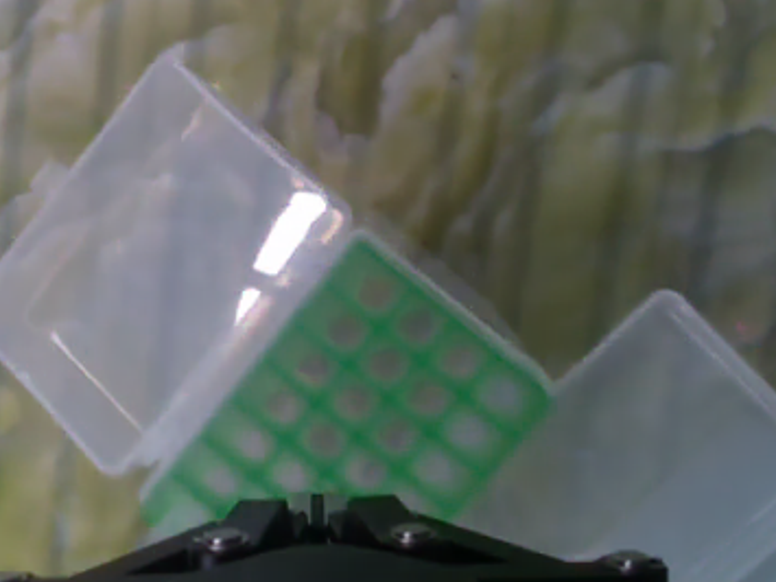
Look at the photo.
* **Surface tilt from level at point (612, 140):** 0 degrees
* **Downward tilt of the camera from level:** 79 degrees
